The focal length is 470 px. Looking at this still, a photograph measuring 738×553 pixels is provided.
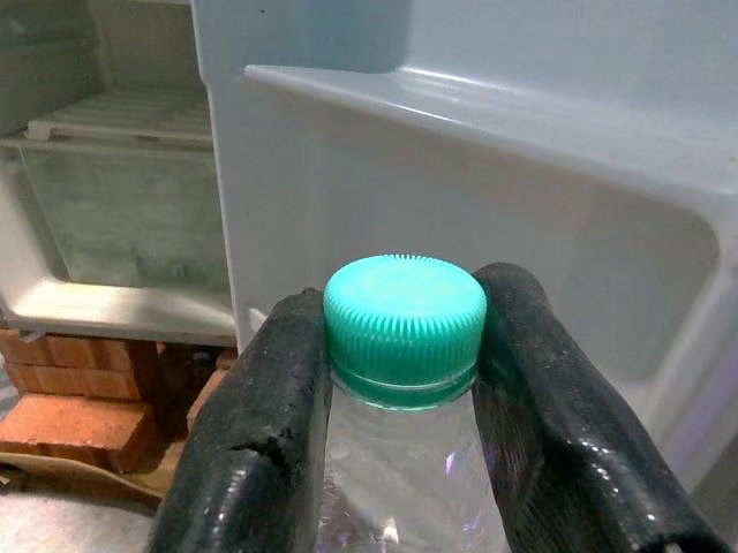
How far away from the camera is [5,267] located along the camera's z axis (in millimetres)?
649

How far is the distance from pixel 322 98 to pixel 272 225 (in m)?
0.165

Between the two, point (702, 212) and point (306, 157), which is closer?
point (702, 212)

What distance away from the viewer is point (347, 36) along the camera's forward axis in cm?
31.3

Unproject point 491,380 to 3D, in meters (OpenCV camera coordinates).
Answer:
(0.021, 0.018, 0.078)

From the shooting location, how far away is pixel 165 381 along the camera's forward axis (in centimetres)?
80.8

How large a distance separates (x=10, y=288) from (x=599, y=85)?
77.1cm

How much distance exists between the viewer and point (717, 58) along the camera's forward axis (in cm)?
18.2

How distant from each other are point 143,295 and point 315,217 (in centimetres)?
42.1

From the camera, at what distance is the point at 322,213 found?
1.403ft

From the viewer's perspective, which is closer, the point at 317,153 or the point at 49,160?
the point at 317,153

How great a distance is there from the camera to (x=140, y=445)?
74.5 cm

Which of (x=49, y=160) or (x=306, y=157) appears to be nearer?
(x=306, y=157)

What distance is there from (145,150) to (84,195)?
0.128 metres

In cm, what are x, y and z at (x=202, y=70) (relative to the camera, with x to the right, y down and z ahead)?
(-11.9, -14.8, 33.6)

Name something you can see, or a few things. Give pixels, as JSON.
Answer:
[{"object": "water bottle", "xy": [403, 380]}]

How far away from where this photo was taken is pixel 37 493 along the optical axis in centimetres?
71.4

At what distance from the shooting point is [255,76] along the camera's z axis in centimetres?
32.1
